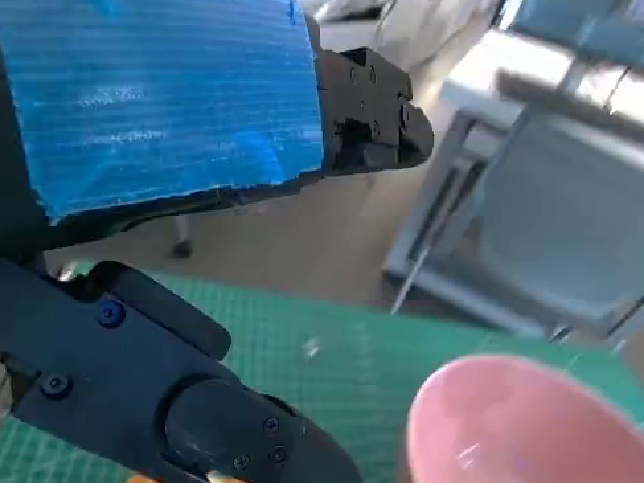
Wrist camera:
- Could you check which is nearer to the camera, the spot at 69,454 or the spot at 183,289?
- The spot at 69,454
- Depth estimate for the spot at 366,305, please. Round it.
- 147 centimetres
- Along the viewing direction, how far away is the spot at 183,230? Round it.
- 143 centimetres
